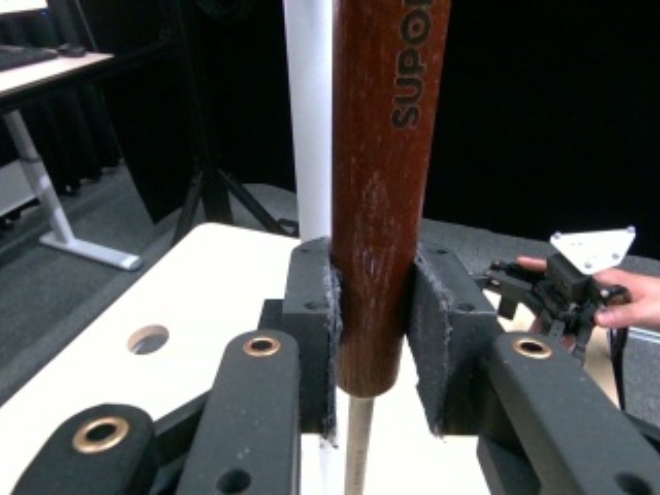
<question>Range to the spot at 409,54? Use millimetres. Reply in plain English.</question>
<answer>The distance between the lens and the spot at 409,54 is 70 mm.</answer>
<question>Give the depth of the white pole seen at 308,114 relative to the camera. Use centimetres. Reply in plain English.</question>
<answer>The estimated depth of the white pole seen at 308,114 from the camera is 15.6 cm.</answer>
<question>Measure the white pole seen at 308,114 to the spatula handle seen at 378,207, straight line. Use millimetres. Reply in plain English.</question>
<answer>Measured in 3D, the distance from the white pole seen at 308,114 to the spatula handle seen at 378,207 is 85 mm.</answer>
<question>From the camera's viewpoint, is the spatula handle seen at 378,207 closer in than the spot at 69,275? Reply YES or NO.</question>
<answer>YES</answer>
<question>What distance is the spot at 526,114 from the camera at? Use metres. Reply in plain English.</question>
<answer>In camera coordinates, the spot at 526,114 has a depth of 1.258 m.</answer>
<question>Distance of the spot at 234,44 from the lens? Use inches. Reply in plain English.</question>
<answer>The z-distance from the camera to the spot at 234,44 is 61.8 in.</answer>
